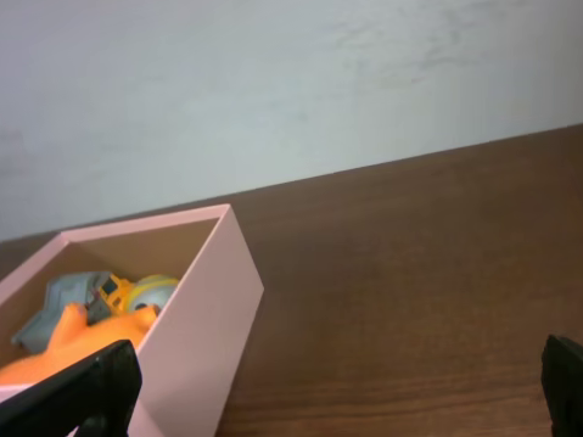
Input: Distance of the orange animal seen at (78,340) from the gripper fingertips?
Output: 10.9 in
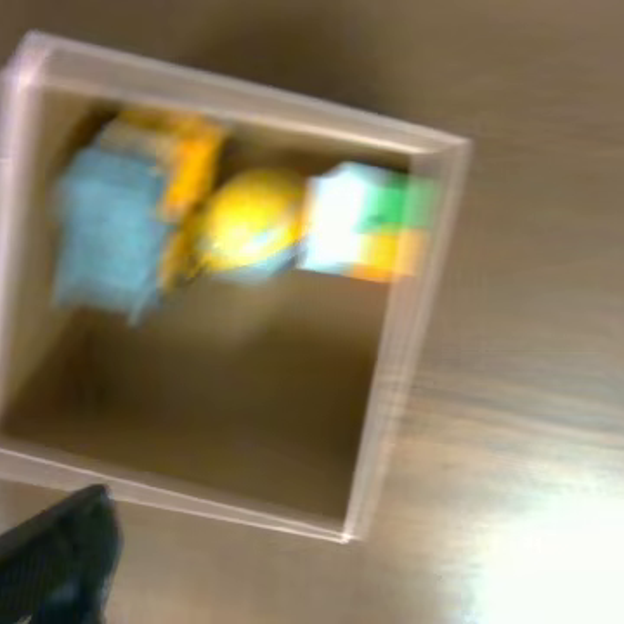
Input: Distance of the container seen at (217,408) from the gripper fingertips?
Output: 11.3 in
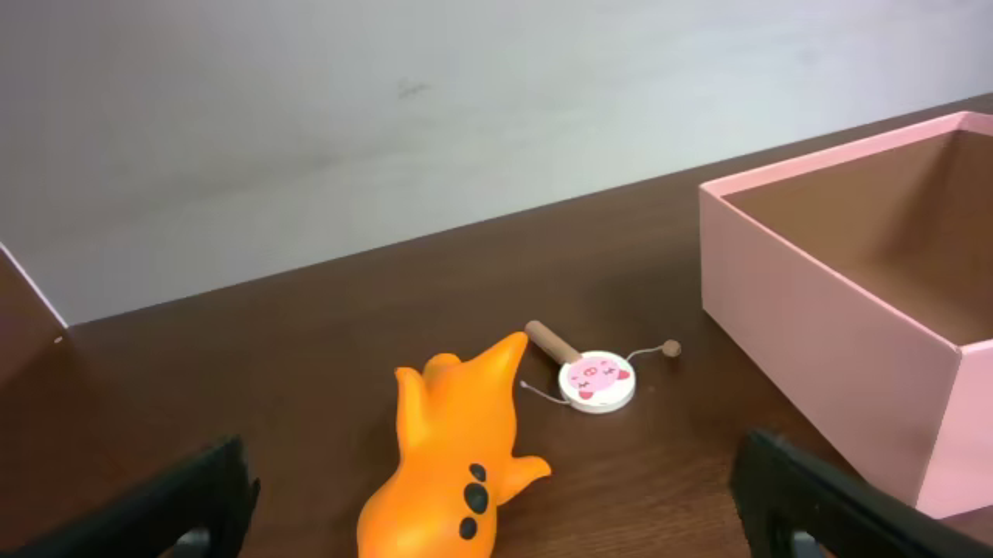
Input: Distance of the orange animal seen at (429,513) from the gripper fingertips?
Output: 5.4 in
